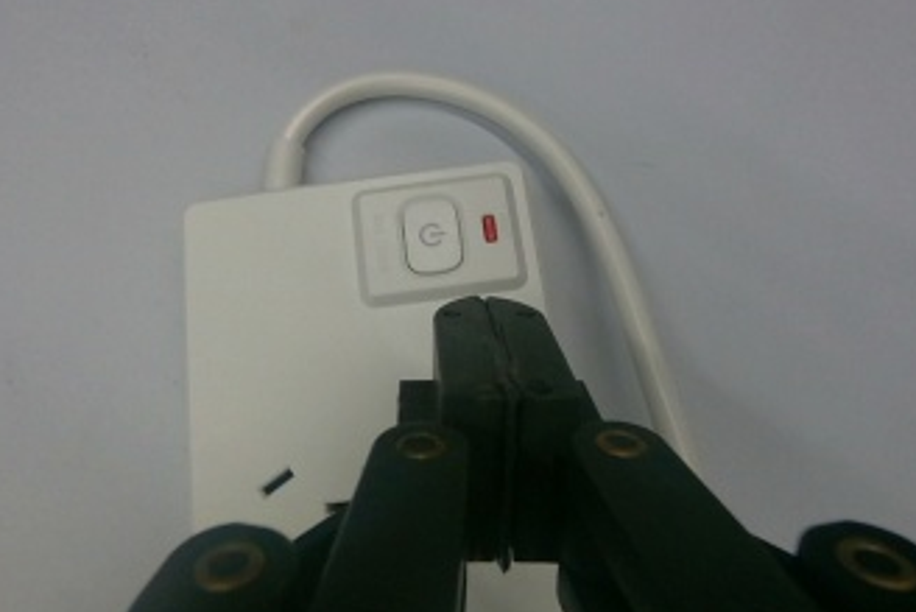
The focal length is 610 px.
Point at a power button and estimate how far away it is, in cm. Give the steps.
Location: (431, 238)
Edge pixels: (432, 197), (432, 272)
Span in the image = 272 - 197 = 75 px
True span: about 1.8 cm
Depth = focal length * true span / span in the image = 610 * 1.8 / 75 = 14.6 cm
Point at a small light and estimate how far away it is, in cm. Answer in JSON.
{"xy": [487, 230], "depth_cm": 14.1}
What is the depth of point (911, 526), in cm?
14.6
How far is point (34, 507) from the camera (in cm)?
15.9
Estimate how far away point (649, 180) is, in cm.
17.0
